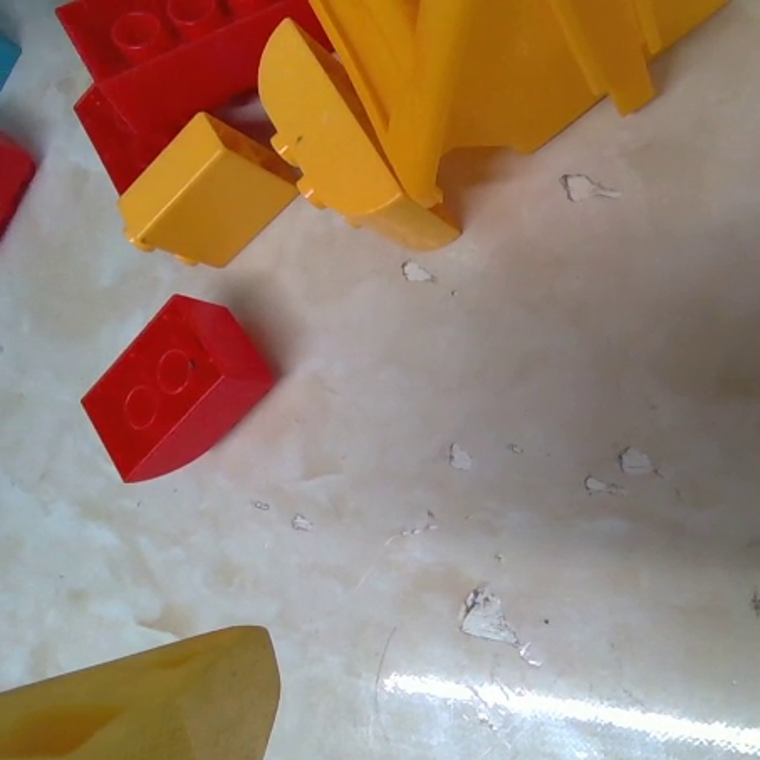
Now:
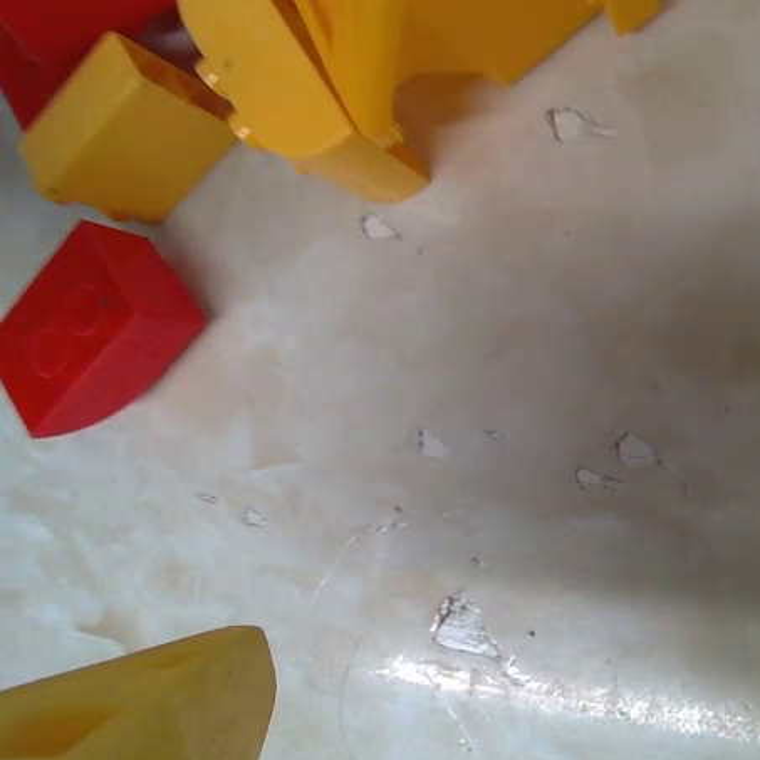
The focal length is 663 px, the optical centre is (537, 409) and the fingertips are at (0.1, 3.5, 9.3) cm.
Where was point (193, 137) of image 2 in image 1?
[260, 194]
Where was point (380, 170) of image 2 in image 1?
[421, 225]
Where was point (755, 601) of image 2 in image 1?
[739, 590]
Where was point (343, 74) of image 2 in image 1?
[397, 151]
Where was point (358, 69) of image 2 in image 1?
[410, 147]
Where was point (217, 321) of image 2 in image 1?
[274, 352]
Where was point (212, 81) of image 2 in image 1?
[282, 151]
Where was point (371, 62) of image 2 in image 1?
[422, 142]
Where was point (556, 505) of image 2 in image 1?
[567, 509]
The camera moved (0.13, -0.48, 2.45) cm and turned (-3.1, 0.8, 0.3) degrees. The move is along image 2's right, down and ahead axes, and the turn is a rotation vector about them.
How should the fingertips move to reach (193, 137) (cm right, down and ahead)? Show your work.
In image 1: (260, 194)
Lens distortion: small
Corrected for the turn = (260, 194) rotated by (3.1, -0.8, -0.3) degrees = (242, 154)
Disparity in x = 242 − 193 = 49 px
Pixels from centre = 242 − 537 = -295 px
Depth = (focal length × move right − pixels from centre × move ahead) ÷ disparity = (663 × 0.13 − (-295) × 2.45) ÷ 49 = (86.19 − (-722.75)) ÷ 49 = 808.94 ÷ 49 = 16.5 cm
Right of the camera ≈ -8.7 cm
Down from the camera ≈ -6.9 cm
From the fingertips = (right, down, depth) − fingertips = (-8.7, -6.9, 16.5) − (0.1, 3.5, 9.3) = (-8.8, -10.4, 7.2) cm
Would closing now pinch that exact spot? no
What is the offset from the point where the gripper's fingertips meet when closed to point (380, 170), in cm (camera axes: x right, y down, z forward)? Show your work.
In image 1: (421, 225)
Lens distortion: small
Corrected for the turn = (421, 225) rotated by (3.1, -0.8, -0.3) degrees = (408, 186)
Disparity in x = 408 − 380 = 28 px
Pixels from centre = 408 − 537 = -129 px
Depth = (focal length × move right − pixels from centre × move ahead) ÷ disparity = (663 × 0.13 − (-129) × 2.45) ÷ 28 = (86.19 − (-316.05)) ÷ 28 = 402.24 ÷ 28 = 14.4 cm
Right of the camera = (x − centre x) × depth ÷ focal length = (380 − 537) × 14.4 ÷ 663 = -3.4 cm
Down from the camera = (y − centre y) × depth ÷ focal length = (170 − 409) × 14.4 ÷ 663 = -5.2 cm
From the fingertips = (right, down, depth) − fingertips = (-3.4, -5.2, 14.4) − (0.1, 3.5, 9.3) = (-3.5, -8.7, 5.1) cm
Would closing now pinch that exact spot? no
